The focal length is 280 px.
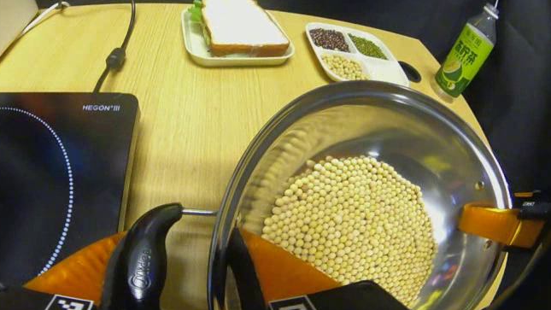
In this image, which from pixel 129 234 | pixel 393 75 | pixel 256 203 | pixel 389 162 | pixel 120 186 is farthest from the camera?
pixel 393 75

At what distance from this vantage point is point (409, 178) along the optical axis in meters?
0.254

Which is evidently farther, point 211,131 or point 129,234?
point 211,131

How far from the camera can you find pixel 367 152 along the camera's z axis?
0.250 metres

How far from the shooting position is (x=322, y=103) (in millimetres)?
185

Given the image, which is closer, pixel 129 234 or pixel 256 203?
pixel 129 234

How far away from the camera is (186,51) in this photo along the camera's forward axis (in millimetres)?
311

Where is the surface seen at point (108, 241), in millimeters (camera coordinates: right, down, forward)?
(-80, 54, 114)

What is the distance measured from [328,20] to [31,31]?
1.693 ft

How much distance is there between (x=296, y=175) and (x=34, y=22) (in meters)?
0.466

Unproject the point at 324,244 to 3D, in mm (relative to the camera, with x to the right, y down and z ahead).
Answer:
(41, 77, 198)

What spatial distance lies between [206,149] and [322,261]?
0.492 feet

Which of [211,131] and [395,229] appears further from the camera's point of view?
[211,131]

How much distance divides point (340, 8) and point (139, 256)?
2.082ft

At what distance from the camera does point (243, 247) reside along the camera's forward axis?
0.125 meters

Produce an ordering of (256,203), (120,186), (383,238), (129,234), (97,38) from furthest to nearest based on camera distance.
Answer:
1. (97,38)
2. (383,238)
3. (256,203)
4. (120,186)
5. (129,234)

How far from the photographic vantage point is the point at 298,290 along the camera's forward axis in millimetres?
94

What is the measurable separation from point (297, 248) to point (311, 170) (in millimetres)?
74

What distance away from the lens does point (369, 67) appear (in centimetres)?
35.6

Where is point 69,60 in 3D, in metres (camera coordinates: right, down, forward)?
(-0.253, -0.133, 0.251)

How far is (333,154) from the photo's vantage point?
0.239 meters

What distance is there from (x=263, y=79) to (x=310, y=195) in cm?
17.2

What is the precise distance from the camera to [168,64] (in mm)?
291
